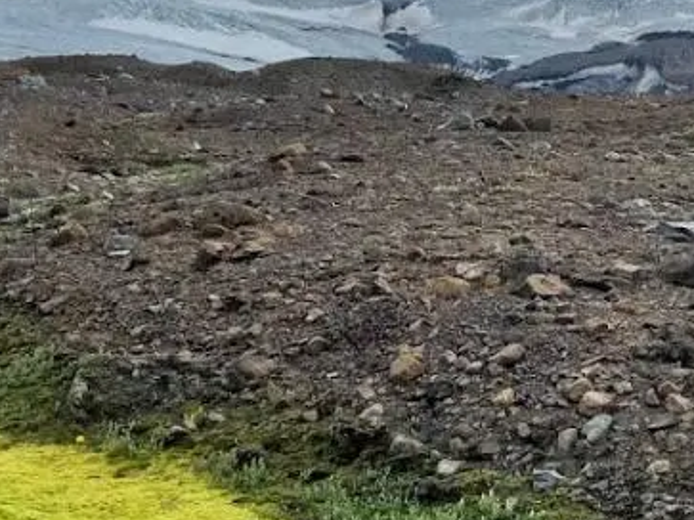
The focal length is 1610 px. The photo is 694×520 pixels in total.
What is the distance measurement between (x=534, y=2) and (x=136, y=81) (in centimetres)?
2996

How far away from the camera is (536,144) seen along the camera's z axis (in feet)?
77.1

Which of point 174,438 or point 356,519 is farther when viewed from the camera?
point 174,438

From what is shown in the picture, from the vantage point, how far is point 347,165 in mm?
20519

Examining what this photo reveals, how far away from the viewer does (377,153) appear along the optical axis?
21.9 m

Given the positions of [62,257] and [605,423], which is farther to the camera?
[62,257]

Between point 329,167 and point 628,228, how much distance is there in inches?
224

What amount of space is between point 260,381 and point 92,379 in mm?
1396

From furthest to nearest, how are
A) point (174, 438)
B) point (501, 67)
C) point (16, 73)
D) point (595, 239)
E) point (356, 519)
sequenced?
1. point (501, 67)
2. point (16, 73)
3. point (595, 239)
4. point (174, 438)
5. point (356, 519)

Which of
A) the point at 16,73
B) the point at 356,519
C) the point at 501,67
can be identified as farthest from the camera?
the point at 501,67

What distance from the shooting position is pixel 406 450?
1011 centimetres

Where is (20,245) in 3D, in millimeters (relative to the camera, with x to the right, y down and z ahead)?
(-3434, -136, 17425)

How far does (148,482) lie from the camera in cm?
1043

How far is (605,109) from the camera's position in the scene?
34125mm

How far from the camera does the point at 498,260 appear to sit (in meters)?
13.2

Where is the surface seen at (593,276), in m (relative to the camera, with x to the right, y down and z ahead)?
(1.98, 0.13, 12.80)

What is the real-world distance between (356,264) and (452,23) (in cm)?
5766

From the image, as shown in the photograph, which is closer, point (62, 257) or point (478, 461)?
point (478, 461)

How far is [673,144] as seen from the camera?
25436 millimetres

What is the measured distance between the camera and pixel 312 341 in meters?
12.1

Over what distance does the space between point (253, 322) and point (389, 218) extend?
11.0 feet

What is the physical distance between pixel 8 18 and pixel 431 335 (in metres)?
64.9

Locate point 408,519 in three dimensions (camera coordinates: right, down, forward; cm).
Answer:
(35, 149, 921)
